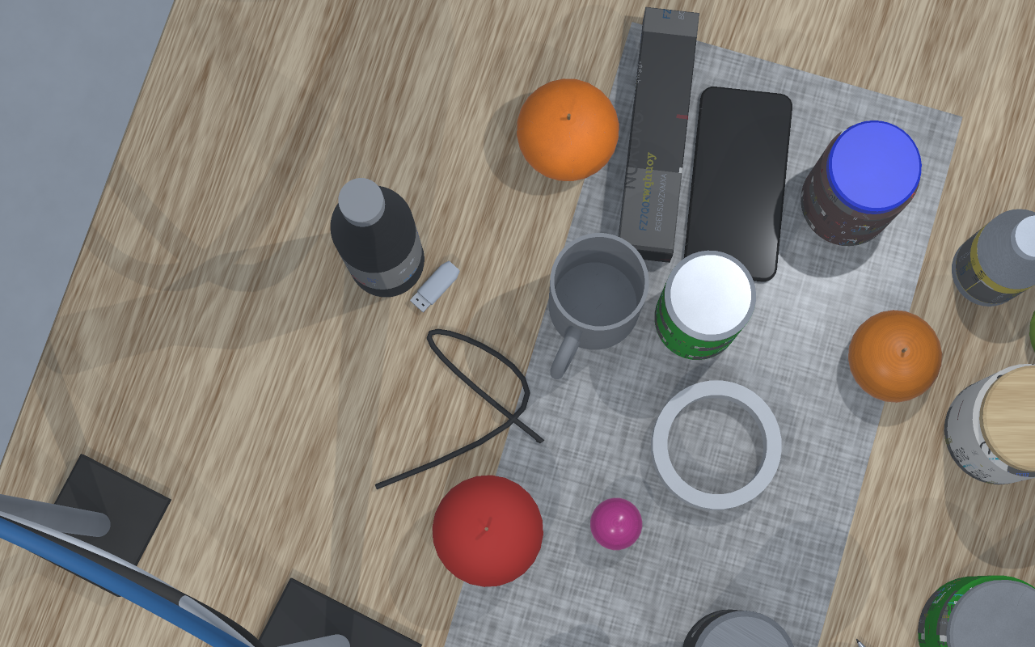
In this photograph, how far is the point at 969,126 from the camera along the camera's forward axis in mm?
1518

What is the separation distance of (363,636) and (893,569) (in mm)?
409

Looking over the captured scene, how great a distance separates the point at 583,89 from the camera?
4.781ft

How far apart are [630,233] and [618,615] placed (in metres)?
0.293

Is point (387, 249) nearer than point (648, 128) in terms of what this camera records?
Yes

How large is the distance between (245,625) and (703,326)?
1.384 feet

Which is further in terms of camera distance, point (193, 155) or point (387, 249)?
point (193, 155)

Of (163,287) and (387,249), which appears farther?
(163,287)

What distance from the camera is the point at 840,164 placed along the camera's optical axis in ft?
4.525

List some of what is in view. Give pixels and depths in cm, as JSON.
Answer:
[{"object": "phone", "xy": [740, 177], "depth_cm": 150.4}, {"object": "bottle", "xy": [377, 238], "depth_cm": 133.2}]

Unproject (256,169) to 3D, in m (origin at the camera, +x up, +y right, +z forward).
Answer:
(0.122, -0.207, 1.517)

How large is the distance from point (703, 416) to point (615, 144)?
0.222 m

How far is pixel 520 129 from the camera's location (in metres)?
1.466

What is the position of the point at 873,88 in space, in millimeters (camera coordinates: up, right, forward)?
(187, 283, 1523)

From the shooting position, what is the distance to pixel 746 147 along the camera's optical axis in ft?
4.945

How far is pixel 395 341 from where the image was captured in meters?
1.497

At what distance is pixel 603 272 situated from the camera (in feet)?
4.916

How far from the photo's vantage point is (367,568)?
147.2 cm
